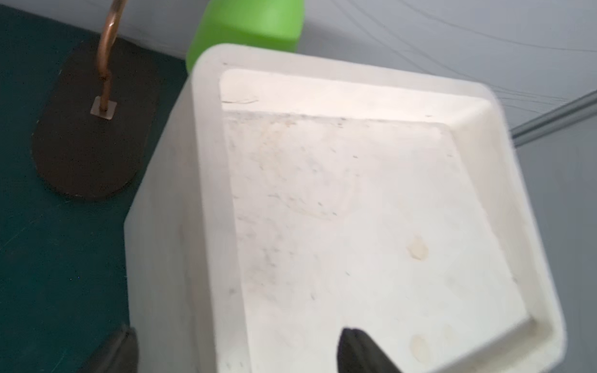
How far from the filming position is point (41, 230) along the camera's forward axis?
29.9 centimetres

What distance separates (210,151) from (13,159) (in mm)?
313

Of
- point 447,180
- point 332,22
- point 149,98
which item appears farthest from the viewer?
point 332,22

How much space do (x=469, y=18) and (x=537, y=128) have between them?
385 mm

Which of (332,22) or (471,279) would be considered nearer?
(471,279)

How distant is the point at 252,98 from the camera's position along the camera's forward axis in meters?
0.181

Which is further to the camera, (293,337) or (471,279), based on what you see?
(471,279)

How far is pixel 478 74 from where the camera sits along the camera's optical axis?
609mm

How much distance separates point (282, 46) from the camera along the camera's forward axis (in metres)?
0.229

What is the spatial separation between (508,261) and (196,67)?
273 millimetres

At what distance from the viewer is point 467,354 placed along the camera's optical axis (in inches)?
9.12

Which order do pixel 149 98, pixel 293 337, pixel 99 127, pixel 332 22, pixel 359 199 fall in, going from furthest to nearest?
pixel 332 22 → pixel 149 98 → pixel 99 127 → pixel 359 199 → pixel 293 337

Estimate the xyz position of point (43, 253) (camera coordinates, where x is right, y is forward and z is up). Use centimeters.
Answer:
(-26.2, 29.5, -6.5)

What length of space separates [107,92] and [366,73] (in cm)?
28.2

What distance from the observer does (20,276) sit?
279 mm

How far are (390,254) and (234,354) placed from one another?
122 millimetres

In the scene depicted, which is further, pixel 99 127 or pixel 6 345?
pixel 99 127

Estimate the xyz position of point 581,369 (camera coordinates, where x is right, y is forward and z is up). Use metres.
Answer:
(0.486, 0.696, -0.299)

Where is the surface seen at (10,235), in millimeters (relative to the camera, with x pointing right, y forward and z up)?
(-290, 283, -48)

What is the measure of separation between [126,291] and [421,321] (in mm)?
284

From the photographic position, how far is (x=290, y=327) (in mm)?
166

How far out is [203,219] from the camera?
0.137 m

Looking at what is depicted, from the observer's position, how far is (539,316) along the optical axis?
0.279 meters
